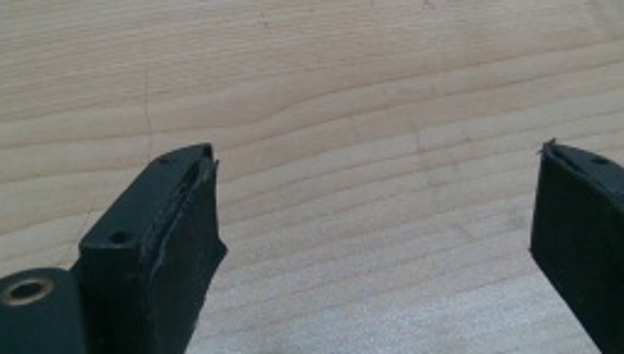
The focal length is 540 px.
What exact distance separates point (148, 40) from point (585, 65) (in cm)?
15.1

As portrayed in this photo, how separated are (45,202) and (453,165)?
0.391ft

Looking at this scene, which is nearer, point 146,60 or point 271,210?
point 271,210

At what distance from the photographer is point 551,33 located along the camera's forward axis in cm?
18.2

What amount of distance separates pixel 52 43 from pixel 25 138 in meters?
0.042

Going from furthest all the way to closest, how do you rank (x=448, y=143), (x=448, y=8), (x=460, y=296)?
(x=448, y=8)
(x=448, y=143)
(x=460, y=296)

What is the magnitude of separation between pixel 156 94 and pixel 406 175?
0.086m

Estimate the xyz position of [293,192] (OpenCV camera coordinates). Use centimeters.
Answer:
(-0.5, 0.4, 15.6)

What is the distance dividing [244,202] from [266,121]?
0.029 metres

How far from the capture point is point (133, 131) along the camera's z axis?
168 millimetres

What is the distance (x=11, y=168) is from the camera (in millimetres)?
162

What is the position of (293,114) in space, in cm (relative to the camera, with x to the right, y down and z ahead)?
(-0.6, -2.0, 17.0)

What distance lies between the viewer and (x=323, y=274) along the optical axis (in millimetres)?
143

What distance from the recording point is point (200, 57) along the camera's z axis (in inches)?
7.22

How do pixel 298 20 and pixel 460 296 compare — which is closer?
pixel 460 296

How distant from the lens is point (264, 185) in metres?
0.157

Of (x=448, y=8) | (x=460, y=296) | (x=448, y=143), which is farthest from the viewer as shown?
(x=448, y=8)

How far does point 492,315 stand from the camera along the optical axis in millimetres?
135

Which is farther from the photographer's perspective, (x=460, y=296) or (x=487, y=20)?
(x=487, y=20)

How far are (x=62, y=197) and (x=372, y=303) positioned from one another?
3.68 inches

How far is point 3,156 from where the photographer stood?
164 mm

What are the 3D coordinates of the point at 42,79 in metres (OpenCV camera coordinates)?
(-0.091, -0.033, 0.180)

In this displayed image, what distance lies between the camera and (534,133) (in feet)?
0.530
